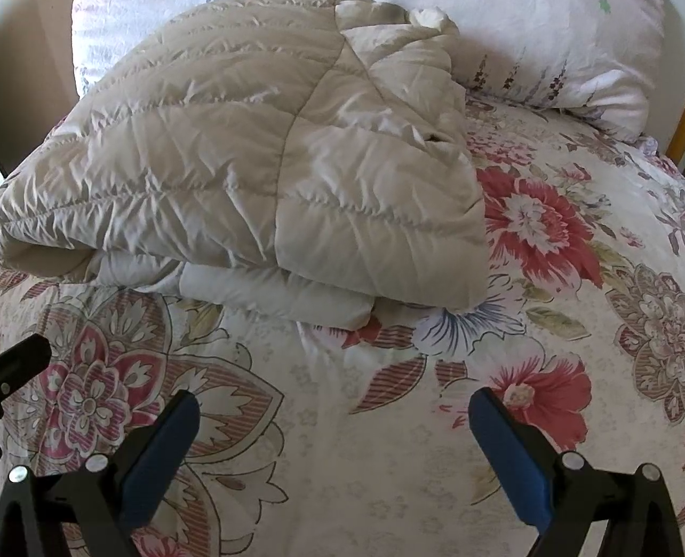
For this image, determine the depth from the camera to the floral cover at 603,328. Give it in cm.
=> 14.4
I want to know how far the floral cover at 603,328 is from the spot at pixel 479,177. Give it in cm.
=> 14.0
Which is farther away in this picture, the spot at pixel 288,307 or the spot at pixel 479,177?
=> spot at pixel 479,177
